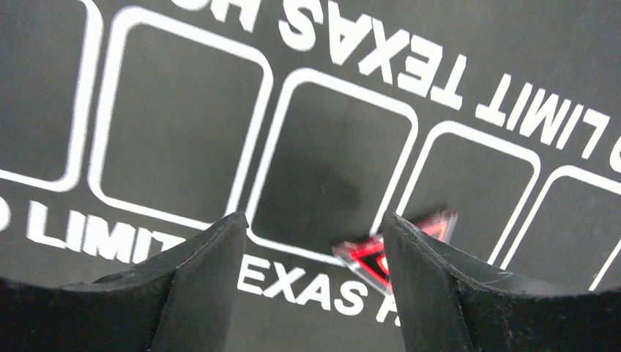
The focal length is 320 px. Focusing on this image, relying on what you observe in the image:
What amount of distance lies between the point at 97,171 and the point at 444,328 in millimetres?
167

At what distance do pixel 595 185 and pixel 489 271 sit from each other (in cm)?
16.1

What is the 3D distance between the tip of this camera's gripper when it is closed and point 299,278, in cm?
4.9

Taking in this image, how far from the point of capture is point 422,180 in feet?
0.574

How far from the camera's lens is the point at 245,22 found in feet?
0.476

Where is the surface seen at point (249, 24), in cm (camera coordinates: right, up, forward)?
(-3.1, 7.1, 14.5)

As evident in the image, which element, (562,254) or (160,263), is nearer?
(160,263)

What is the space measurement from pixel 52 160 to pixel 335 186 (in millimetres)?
141

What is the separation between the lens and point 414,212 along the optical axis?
0.590ft

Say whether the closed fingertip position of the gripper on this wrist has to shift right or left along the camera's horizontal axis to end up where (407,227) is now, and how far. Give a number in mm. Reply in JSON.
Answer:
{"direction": "right", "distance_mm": 36}

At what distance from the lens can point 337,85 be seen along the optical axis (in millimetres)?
157

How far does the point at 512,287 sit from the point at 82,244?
0.639ft

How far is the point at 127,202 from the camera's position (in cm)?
16.3

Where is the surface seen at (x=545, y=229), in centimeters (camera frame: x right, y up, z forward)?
(13.9, -3.0, 19.1)

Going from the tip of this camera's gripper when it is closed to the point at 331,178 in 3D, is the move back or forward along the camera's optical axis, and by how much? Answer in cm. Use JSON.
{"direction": "forward", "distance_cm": 2.2}

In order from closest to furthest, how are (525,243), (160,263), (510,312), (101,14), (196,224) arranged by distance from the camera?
1. (510,312)
2. (160,263)
3. (101,14)
4. (196,224)
5. (525,243)

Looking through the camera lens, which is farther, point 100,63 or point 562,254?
point 562,254

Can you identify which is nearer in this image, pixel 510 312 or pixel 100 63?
pixel 510 312

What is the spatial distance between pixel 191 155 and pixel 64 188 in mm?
66

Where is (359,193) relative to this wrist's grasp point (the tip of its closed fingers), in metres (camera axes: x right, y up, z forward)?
(0.026, 0.019, 0.026)

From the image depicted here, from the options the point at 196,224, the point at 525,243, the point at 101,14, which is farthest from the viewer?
the point at 525,243

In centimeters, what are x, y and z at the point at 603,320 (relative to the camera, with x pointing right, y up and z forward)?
(3.6, -1.8, 4.0)

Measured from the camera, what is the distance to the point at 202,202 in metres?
0.167

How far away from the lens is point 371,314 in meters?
0.197

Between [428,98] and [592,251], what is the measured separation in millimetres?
151

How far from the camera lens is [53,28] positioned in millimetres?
139

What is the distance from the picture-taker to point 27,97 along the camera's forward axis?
145mm
